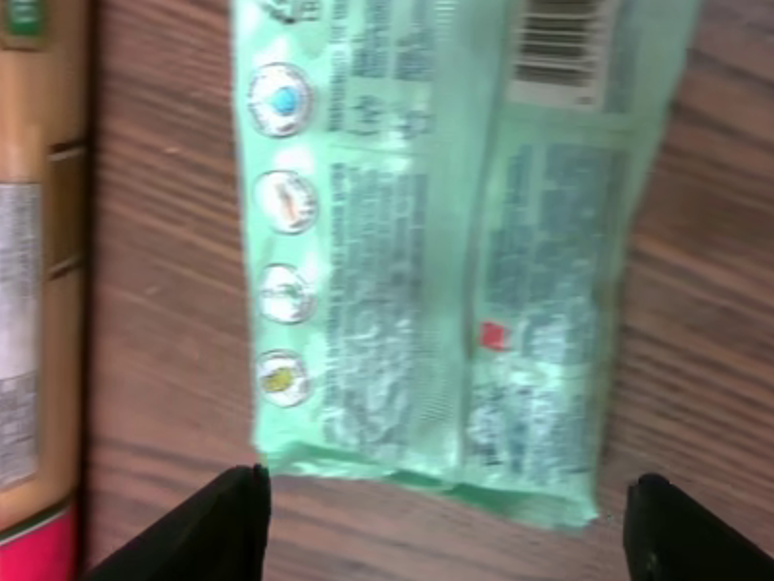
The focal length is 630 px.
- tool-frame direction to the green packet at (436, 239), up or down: up
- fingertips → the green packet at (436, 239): 5.4cm
